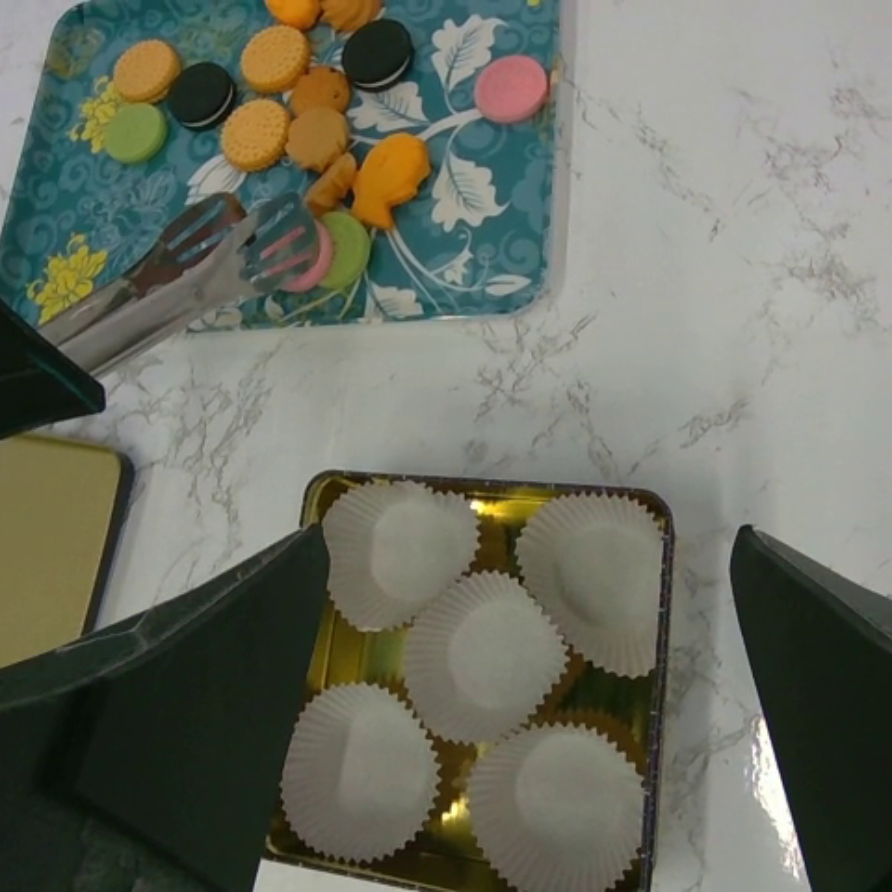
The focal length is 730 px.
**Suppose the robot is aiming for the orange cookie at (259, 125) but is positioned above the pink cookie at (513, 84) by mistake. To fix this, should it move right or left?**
Left.

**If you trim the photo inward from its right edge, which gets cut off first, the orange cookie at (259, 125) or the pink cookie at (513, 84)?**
The pink cookie.

